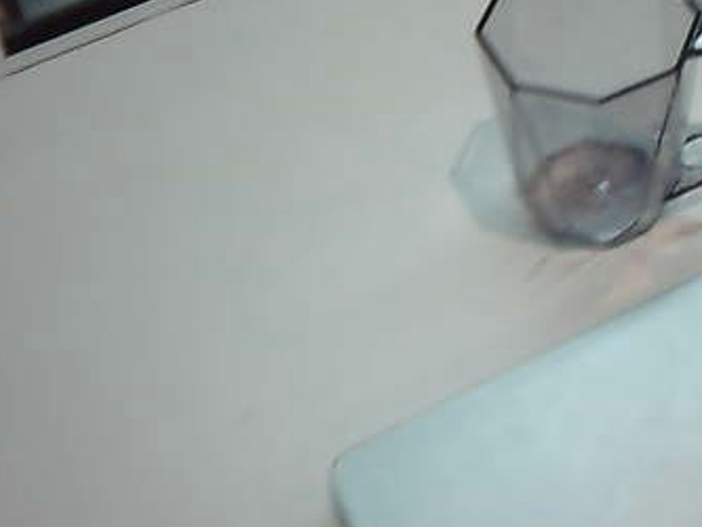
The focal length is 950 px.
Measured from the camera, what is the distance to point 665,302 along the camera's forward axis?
0.355m

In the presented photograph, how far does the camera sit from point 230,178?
0.475m

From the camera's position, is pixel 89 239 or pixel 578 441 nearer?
pixel 578 441

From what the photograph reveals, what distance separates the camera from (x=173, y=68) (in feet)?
1.738

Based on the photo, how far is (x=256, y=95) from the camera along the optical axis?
0.504m

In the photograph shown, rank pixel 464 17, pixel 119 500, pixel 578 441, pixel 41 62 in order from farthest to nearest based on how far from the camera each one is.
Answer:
pixel 41 62 → pixel 464 17 → pixel 119 500 → pixel 578 441

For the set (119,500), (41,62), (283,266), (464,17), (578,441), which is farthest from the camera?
(41,62)

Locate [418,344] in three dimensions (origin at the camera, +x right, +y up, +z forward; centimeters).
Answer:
(2.8, -3.4, 39.8)

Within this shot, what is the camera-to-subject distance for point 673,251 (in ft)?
1.285

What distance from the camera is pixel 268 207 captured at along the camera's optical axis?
45.9 cm

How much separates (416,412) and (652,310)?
0.331ft

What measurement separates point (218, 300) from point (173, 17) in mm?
198

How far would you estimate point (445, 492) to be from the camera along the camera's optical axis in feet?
1.101

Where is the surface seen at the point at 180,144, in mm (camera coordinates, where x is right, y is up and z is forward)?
(-85, 60, 496)

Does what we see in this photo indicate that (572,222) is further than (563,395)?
Yes

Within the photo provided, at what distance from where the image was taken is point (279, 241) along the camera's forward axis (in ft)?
1.465

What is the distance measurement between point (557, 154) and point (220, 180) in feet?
0.594

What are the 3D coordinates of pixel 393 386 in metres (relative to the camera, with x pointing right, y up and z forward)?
(0.017, -0.050, 0.389)

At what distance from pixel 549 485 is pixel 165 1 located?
370 mm

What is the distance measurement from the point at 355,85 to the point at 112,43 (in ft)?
0.491

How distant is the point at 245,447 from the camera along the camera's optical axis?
391mm

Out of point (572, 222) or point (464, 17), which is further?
point (464, 17)

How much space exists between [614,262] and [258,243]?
16.2 cm
